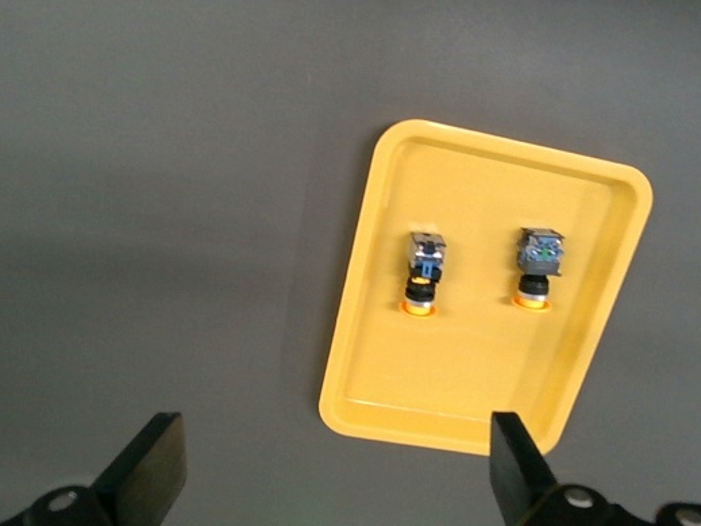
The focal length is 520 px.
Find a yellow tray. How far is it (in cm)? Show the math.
Location: (416, 380)
Endpoints: (349, 269), (603, 326)
Size in the image = √((603 − 349)² + (326 − 269)²) = 260 px
Actual size ≈ 26.3 cm
Distance from the camera = focal length × actual size ÷ size in the image = 520 × 26.3 ÷ 260 = 52.6 cm
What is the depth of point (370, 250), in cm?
49.7
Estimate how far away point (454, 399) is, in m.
0.578
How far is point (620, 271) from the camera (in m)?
0.505
